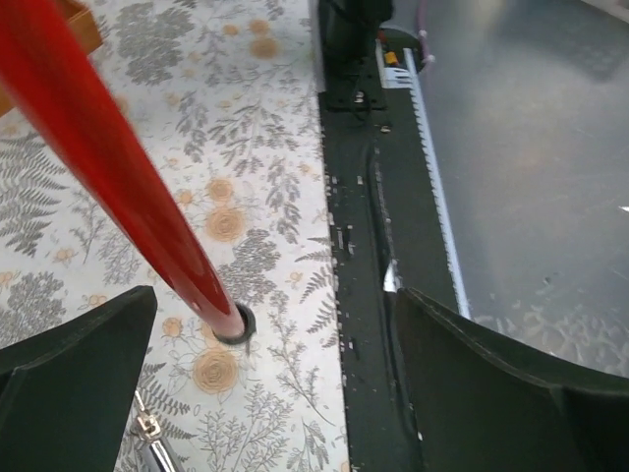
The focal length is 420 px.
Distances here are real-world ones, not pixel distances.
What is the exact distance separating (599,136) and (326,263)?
0.38 meters

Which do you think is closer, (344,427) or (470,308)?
(344,427)

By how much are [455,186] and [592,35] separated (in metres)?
0.35

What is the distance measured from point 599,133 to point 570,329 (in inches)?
10.42

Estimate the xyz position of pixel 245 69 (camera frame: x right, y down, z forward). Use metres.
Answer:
(-0.089, -0.210, 0.529)

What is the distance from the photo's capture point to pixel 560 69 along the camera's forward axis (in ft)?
1.92

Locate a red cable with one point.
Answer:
[113,167]

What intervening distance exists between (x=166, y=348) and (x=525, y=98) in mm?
518

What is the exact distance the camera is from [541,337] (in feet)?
1.37

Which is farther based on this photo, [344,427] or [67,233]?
[67,233]

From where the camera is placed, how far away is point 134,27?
0.54 metres

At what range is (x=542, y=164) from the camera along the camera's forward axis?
1.676 ft

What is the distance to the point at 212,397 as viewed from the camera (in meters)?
0.36

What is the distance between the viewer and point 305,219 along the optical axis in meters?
0.45

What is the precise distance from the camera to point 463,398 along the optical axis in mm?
96

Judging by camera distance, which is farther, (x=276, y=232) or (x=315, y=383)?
(x=276, y=232)

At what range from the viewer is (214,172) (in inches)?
18.04

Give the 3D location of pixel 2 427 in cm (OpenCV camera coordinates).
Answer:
(-5.1, 3.1, 6.3)
